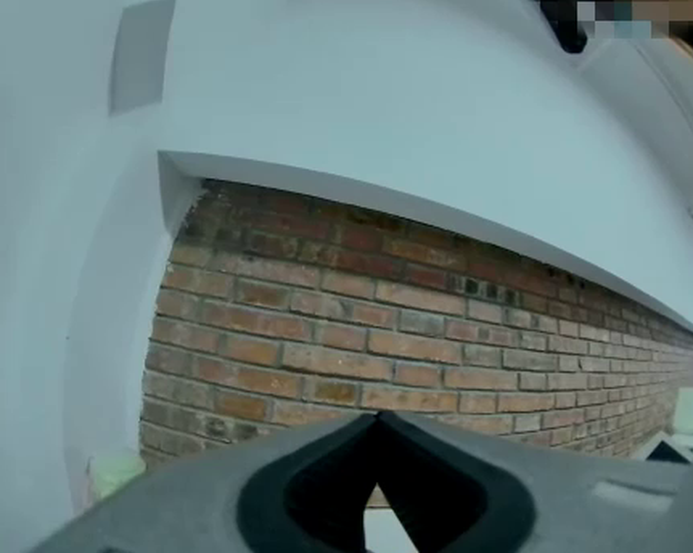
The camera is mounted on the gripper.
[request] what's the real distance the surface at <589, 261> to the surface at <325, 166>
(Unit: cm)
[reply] Approximately 74.3 centimeters.
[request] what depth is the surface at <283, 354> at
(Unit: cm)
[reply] Approximately 48.9 centimeters.
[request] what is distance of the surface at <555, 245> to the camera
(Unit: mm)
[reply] Approximately 486 millimeters.
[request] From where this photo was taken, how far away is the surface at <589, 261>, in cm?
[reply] Approximately 49.8 centimeters.
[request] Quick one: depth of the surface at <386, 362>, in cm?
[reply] Approximately 50.7 centimeters.
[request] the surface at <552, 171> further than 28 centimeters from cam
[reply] Yes.
